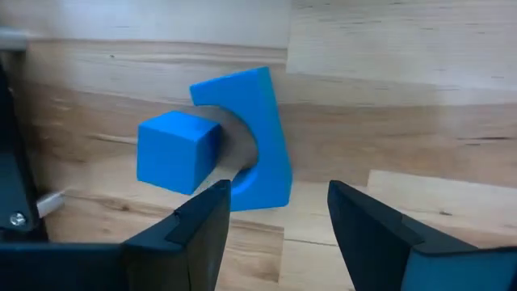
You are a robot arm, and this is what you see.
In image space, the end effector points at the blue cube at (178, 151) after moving up.
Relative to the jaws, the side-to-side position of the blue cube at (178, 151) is 4.7cm to the left.
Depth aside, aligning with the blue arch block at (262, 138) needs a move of 0.9cm to the left and 2.1cm up.
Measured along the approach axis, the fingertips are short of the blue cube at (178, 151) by 1.6cm.
